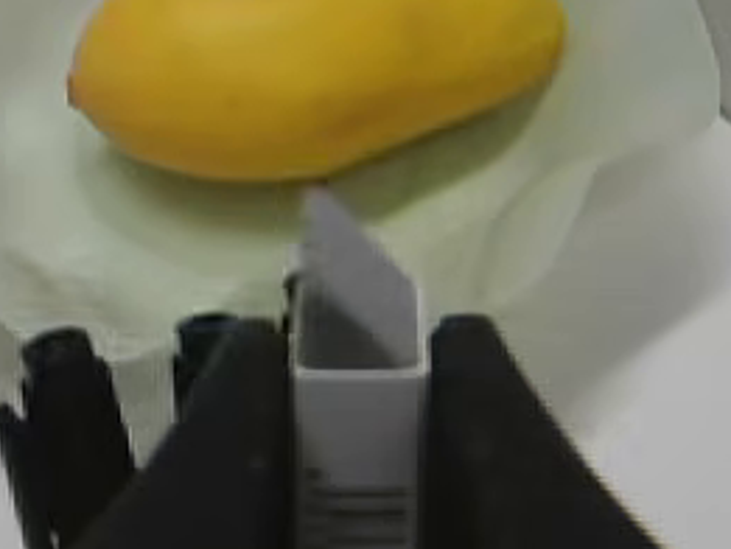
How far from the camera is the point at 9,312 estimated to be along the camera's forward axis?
0.846 feet

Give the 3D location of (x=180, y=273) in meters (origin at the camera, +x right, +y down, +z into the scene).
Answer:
(-0.044, 0.000, 0.332)

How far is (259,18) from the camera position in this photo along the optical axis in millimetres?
310

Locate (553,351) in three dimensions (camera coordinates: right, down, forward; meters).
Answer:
(0.043, 0.017, 0.316)

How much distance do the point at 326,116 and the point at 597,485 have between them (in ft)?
0.757

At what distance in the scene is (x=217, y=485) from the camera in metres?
0.092

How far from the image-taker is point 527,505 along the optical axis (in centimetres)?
9.0

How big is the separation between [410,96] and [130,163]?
78mm

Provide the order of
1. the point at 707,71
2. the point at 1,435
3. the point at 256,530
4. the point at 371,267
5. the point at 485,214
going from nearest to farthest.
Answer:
the point at 256,530, the point at 371,267, the point at 1,435, the point at 707,71, the point at 485,214

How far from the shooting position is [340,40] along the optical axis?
1.027 feet

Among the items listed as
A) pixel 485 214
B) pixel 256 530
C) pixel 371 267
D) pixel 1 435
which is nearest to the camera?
pixel 256 530

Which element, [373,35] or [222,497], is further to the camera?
[373,35]

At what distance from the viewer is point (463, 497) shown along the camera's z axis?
9.4 cm

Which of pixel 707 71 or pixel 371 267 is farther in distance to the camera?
pixel 707 71

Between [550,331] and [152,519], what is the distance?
239 millimetres

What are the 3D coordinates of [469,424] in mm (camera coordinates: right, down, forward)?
(7, 11, 100)

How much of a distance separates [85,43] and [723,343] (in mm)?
164

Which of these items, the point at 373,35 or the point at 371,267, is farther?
the point at 373,35

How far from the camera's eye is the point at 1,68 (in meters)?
0.369

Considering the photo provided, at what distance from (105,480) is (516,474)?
0.237 feet

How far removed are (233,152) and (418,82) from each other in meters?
0.048

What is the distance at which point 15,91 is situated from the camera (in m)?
0.370

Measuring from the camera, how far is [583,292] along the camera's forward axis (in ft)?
1.072
